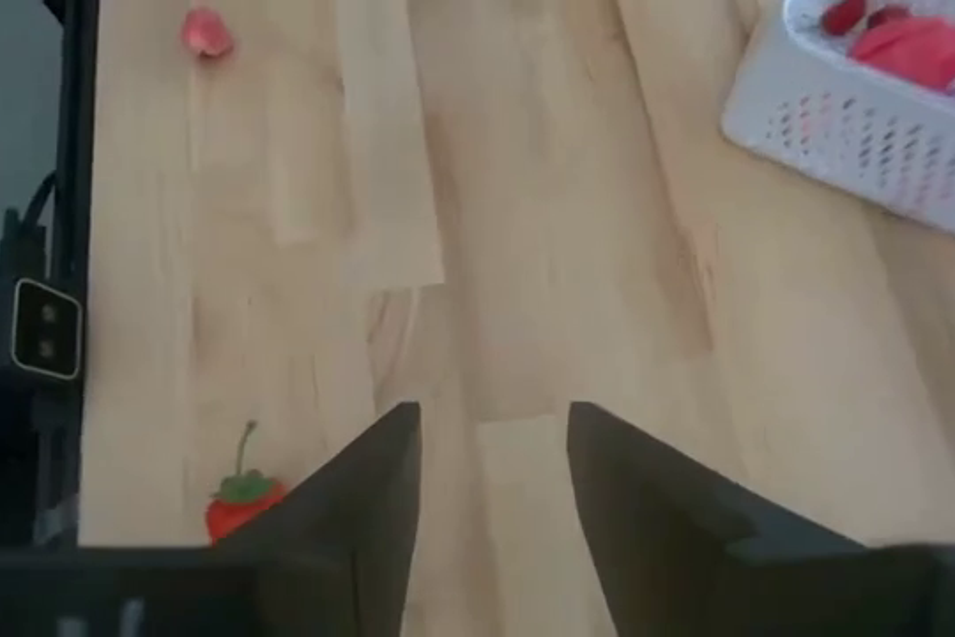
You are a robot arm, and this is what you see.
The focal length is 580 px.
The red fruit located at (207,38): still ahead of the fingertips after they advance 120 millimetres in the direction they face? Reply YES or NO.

YES

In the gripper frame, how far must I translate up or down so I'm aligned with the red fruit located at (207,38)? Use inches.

Up by 3.8 inches

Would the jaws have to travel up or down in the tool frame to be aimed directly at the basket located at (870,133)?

Up

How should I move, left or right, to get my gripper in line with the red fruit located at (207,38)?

Left

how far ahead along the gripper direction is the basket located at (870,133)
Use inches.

8.2 inches

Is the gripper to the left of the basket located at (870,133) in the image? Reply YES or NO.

YES

